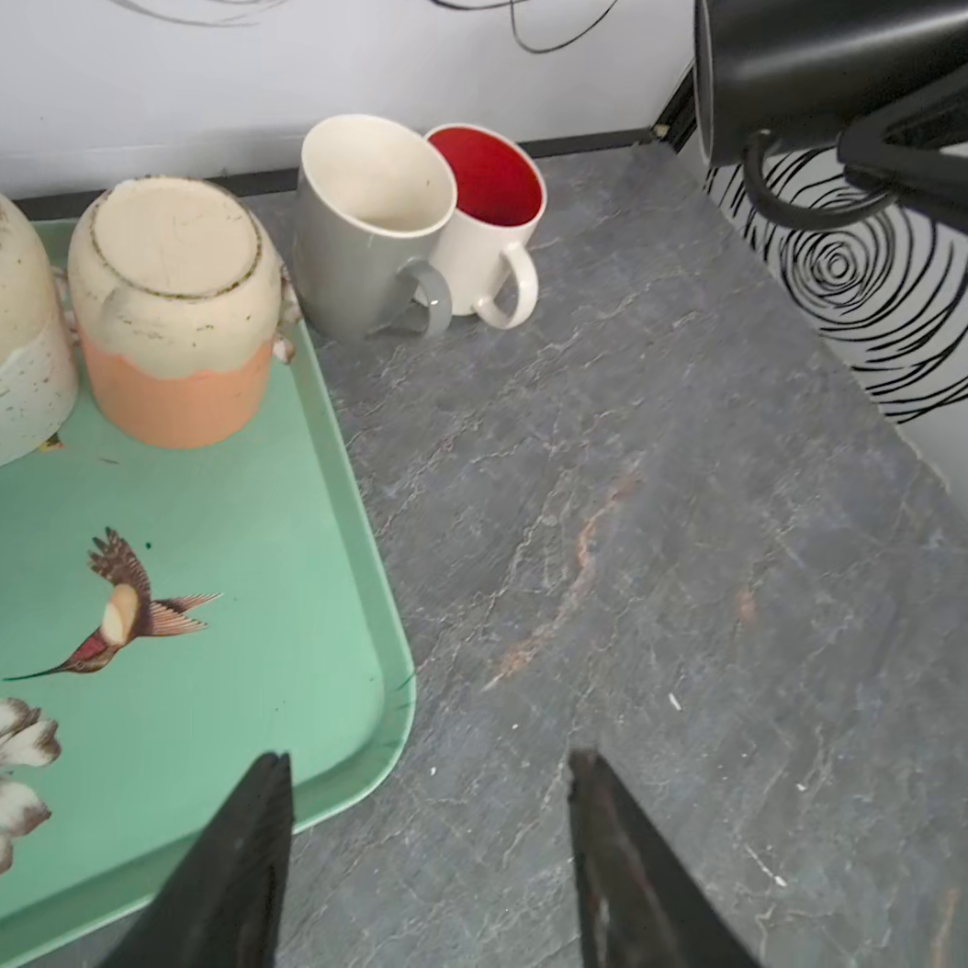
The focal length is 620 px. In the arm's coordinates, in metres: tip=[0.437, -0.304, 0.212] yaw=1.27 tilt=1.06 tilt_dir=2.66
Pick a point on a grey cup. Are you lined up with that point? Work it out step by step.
Grey cup: at (365, 239)
Where the gripper would land if it went straight down: (286, 817)
Offset right in the image: about 0.000 m
Offset up in the image: about 0.219 m
Image right, in the arm's axes = (cos(yaw), sin(yaw)) = (cos(1.27), sin(1.27)) = (0.296, 0.955)
Image up, in the arm's axes = (-sin(yaw), cos(yaw)) = (-0.955, 0.296)
Move = offset right * image right + offset up * image up = 0.000 * (0.296, 0.955) + 0.219 * (-0.955, 0.296) = (-0.209, 0.065) m
Goal = tip + move = (0.437, -0.304) + (-0.209, 0.065) = (0.228, -0.239) m
Distance to move = sqrt((-0.209)^2 + 0.065^2) = 0.219 m
Lined up (within 0.02 m)? 0.219 >= 0.02, so no
